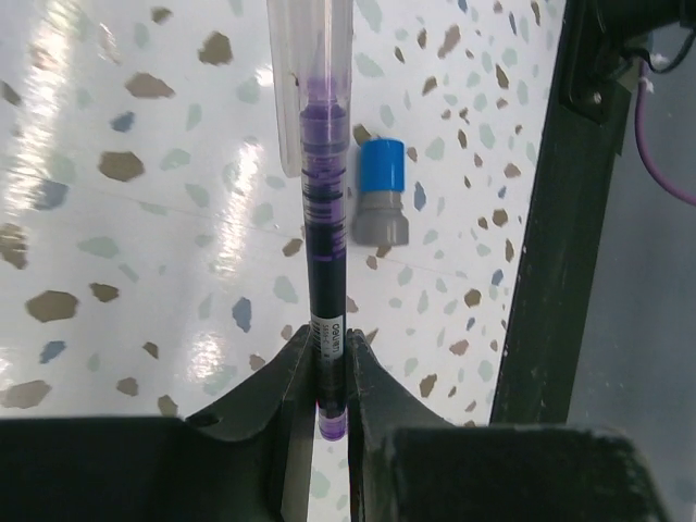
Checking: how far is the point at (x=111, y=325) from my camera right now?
0.204 meters
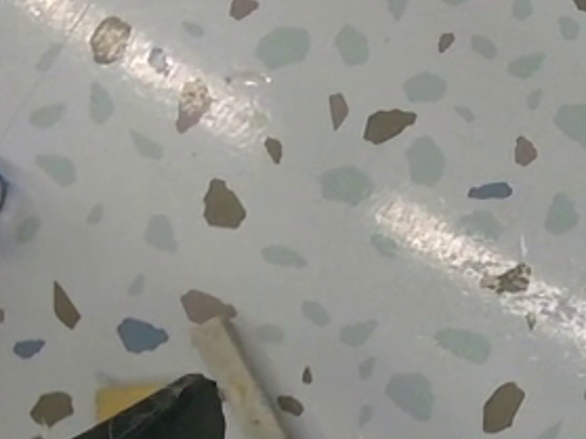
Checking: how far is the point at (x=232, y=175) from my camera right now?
0.322 meters
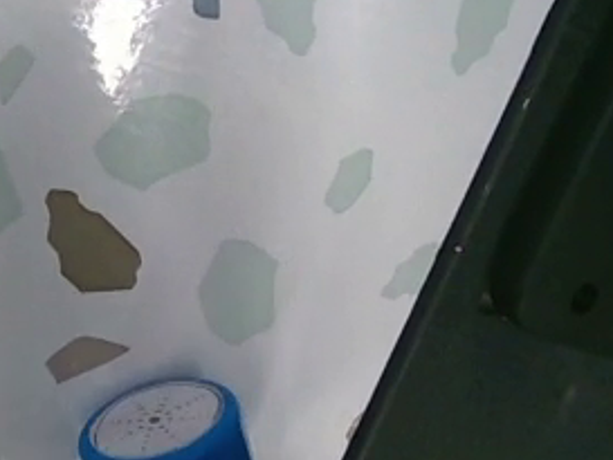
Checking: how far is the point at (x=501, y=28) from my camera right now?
0.157 meters
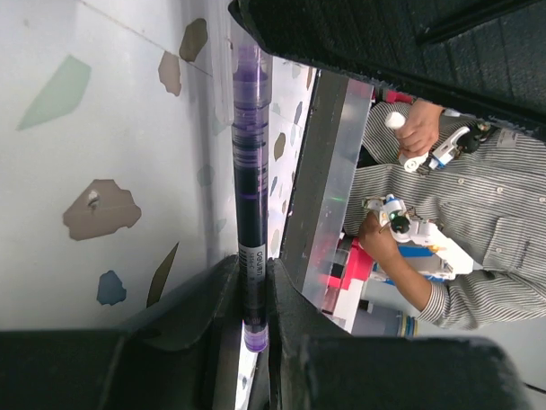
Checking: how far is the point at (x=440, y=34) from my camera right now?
0.067 meters
